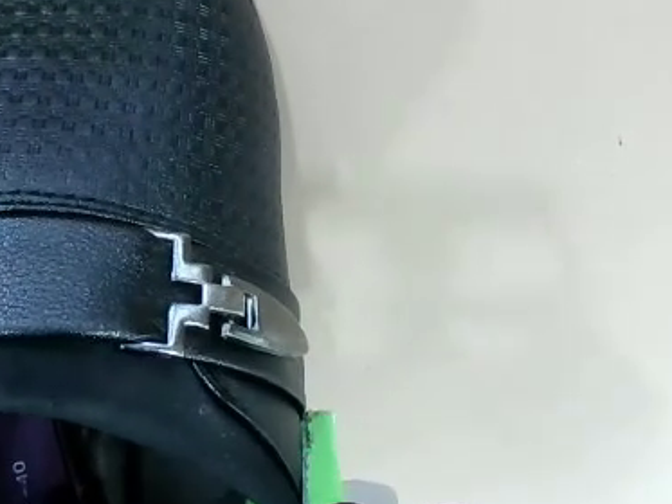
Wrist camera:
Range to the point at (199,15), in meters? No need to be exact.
About 0.12 meters.

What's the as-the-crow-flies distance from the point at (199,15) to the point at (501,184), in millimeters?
108 millimeters

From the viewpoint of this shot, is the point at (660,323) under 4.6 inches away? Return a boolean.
false

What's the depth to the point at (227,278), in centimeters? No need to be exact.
That's 11 centimeters.

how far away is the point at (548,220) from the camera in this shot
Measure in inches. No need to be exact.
Approximately 8 inches.

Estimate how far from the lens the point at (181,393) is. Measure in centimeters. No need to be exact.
9 centimeters, roughly.

